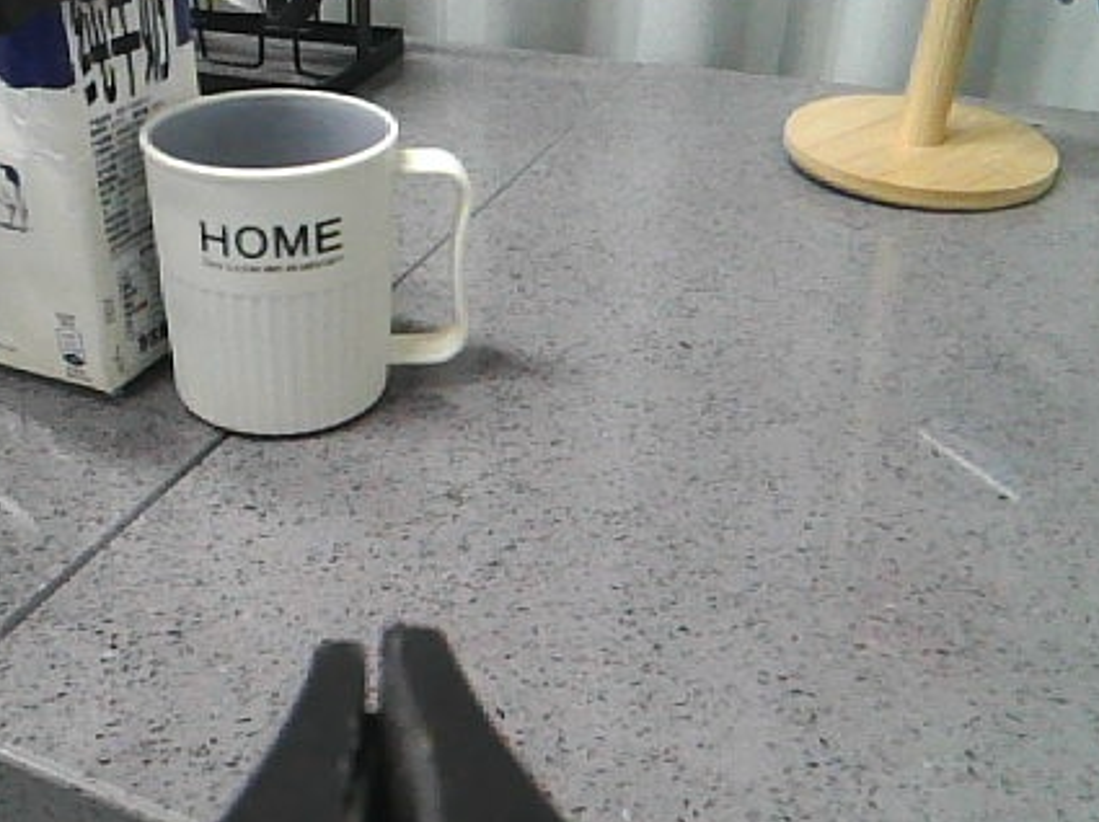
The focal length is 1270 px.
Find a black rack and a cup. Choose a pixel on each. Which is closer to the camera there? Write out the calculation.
Black rack: at (244, 52), depth ≈ 81.2 cm
Cup: at (272, 182), depth ≈ 37.5 cm
Compare the depths: 37.5 < 81.2
Answer: cup
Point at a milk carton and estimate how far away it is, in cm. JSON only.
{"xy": [32, 112], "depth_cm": 39.2}
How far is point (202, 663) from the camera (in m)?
0.34
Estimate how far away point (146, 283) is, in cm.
44.1
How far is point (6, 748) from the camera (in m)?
0.31
